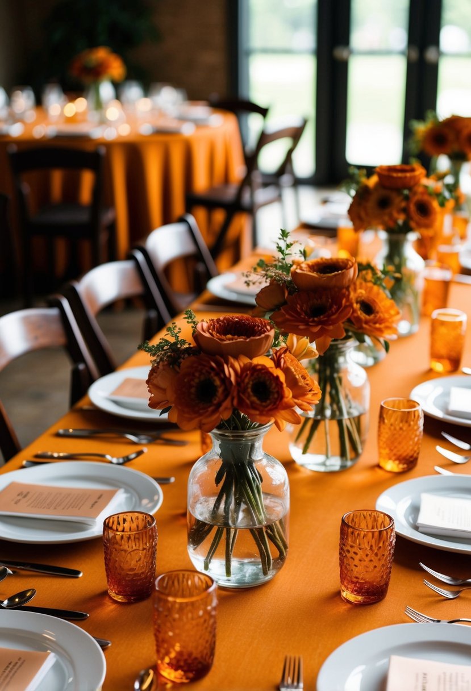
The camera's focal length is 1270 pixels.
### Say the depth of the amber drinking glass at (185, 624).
1.39 m.

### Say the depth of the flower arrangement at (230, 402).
1.44 m.

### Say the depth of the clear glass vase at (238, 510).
1.55 m.

